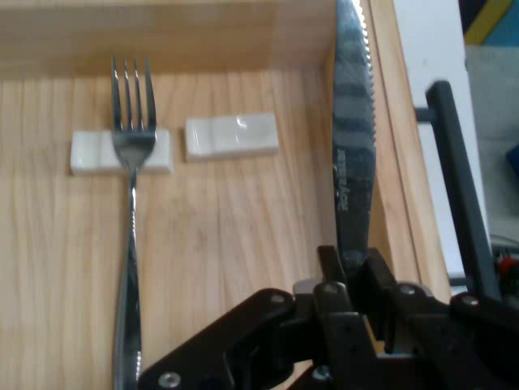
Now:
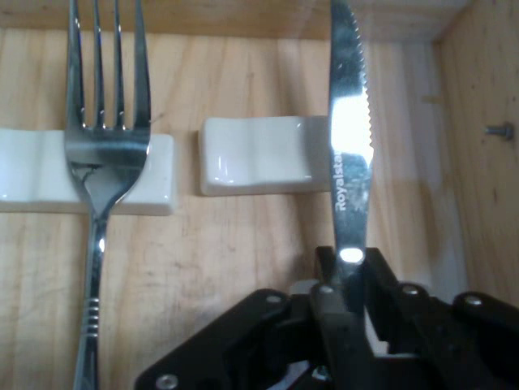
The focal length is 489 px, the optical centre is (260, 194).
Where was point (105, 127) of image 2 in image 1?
[132, 127]
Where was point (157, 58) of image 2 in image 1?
[159, 88]
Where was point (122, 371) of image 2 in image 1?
[149, 254]
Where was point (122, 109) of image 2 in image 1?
[141, 117]
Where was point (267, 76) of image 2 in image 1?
[222, 94]
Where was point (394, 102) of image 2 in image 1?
[297, 104]
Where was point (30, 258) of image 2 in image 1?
[97, 199]
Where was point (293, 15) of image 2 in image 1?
[233, 59]
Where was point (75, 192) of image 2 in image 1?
[119, 162]
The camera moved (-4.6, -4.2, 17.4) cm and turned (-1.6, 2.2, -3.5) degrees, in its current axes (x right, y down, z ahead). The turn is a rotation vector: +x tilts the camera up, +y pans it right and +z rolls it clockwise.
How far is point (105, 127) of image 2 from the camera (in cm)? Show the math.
In image 1: (132, 127)
Lens distortion: small
Without the rotation = (132, 127) rotated by (1.6, -2.2, 3.5) degrees = (116, 104)
Shift in y = 104 - 127 = -23 px
Pixels from centre = 104 - 194 = -90 px
Depth = (focal length * move down - pixels from centre * move ahead) / shift = (489 * (-4.2) - (-90) * 17.4) / (-23) = (-2053.8 - (-1566)) / (-23) = -487.8 / (-23) = 21.2 cm
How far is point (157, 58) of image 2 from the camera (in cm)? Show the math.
In image 1: (159, 88)
Lens distortion: small
Without the rotation = (159, 88) rotated by (1.6, -2.2, 3.5) degrees = (146, 66)
Shift in x = 146 - 157 = -11 px
Pixels from centre = 146 - 260 = -114 px
Depth = (focal length * move right - pixels from centre * move ahead) / shift = (489 * (-4.6) - (-114) * 17.4) / (-11) = (-2249.4 - (-1983.6)) / (-11) = -265.8 / (-11) = 24.2 cm
